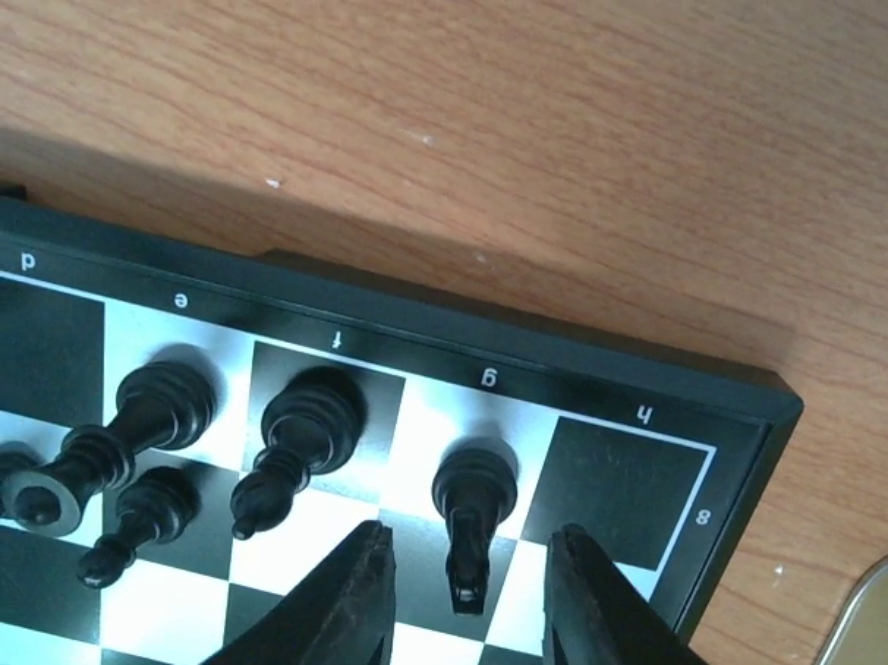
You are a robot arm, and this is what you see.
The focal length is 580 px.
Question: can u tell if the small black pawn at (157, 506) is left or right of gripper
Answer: left

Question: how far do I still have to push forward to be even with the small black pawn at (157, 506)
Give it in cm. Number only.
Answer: 2.4

